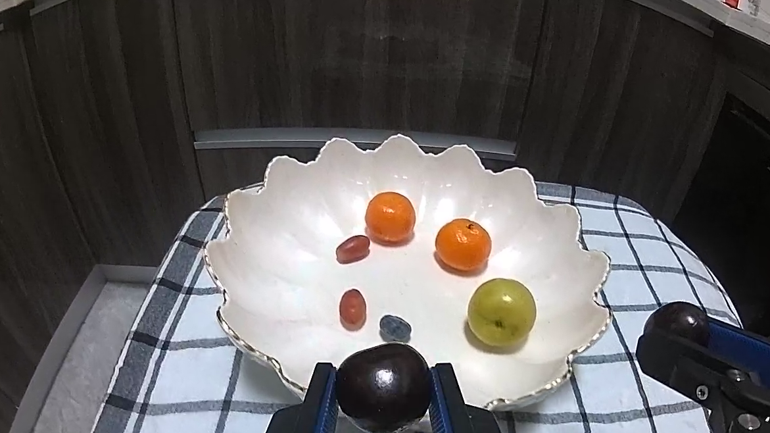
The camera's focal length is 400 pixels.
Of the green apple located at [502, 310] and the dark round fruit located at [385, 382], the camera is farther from the green apple.
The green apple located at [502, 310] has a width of 47 millimeters.
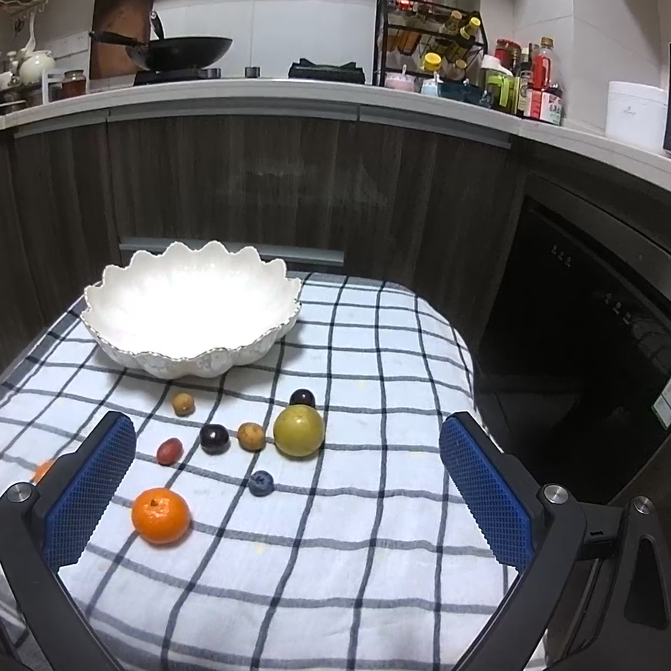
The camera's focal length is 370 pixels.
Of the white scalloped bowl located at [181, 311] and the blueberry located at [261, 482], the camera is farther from the white scalloped bowl.
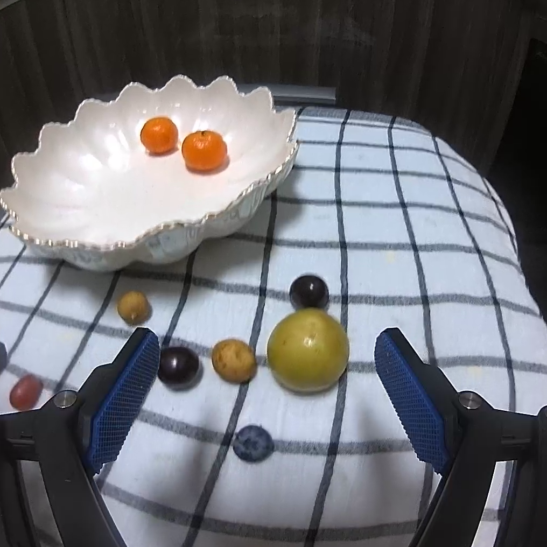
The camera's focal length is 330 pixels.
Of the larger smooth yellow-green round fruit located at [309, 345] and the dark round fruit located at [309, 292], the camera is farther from the dark round fruit.
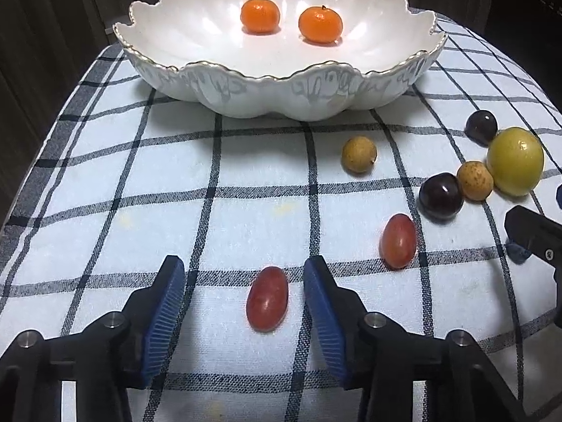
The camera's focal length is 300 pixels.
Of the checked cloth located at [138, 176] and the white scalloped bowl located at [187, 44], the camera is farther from the white scalloped bowl.
